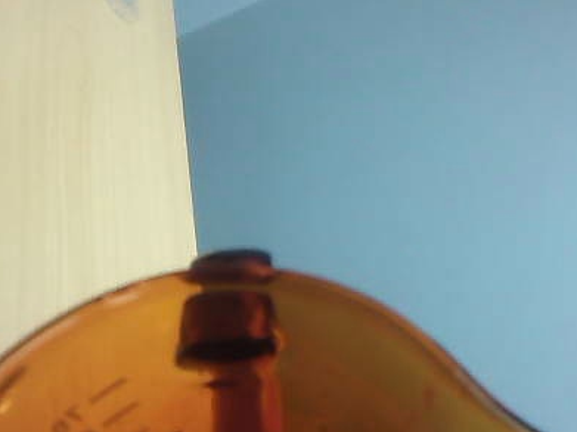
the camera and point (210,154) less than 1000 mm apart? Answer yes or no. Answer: no
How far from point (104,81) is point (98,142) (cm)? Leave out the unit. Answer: 8.0
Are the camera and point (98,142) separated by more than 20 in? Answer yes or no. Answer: yes
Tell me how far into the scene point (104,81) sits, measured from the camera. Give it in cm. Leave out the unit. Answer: 66.1
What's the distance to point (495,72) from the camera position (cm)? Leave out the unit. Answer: 181.7
